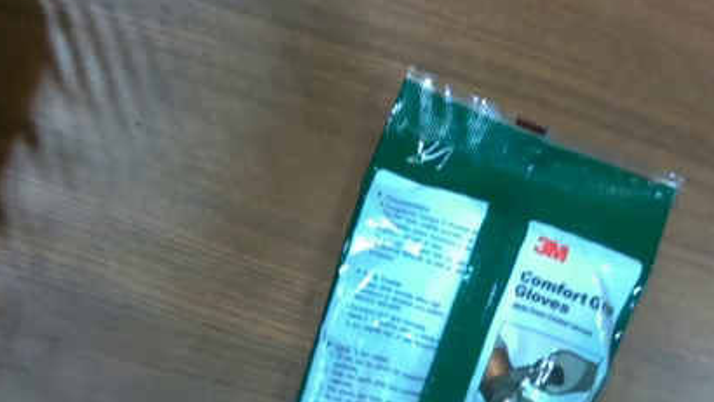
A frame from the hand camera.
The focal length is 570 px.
1. What's the depth of point <164, 242> in this frame (millimetres)?
about 257 mm
2. Is point <65, 385> less than 400 mm away from where the picture was taken?
yes
3. Guess how far point <202, 361> is from the lens. Give it in millimetres.
about 254 mm
4. camera to point <425, 322> distance pls
Give it in millimetres.
about 242 mm
